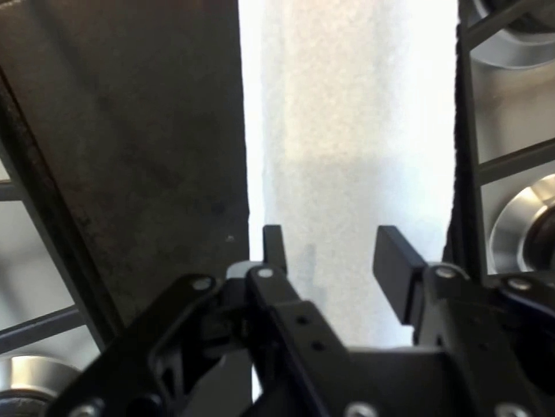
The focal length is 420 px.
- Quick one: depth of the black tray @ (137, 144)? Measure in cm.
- 19.5 centimetres
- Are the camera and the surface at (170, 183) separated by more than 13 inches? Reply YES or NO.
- NO
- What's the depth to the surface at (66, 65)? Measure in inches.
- 7.0 inches
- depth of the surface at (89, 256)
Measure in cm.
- 20.6 centimetres
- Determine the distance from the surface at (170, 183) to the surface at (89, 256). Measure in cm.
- 5.5 centimetres
